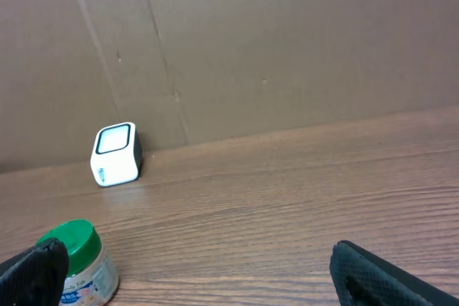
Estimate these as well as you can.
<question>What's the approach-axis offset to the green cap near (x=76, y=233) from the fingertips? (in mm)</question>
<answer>158</answer>
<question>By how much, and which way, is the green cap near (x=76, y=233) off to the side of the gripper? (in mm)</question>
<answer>left: 134</answer>
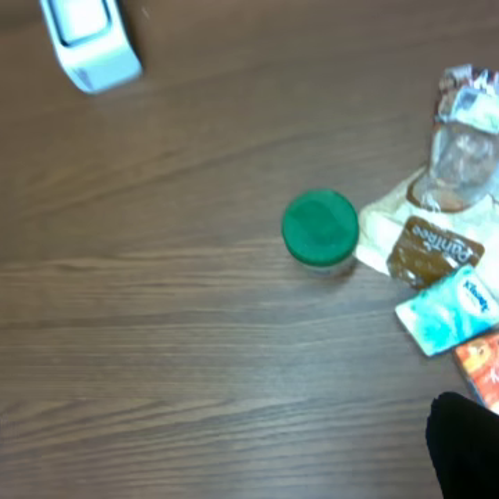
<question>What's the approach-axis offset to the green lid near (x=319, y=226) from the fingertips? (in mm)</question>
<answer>284</answer>
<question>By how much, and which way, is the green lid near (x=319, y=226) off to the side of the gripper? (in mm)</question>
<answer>right: 87</answer>
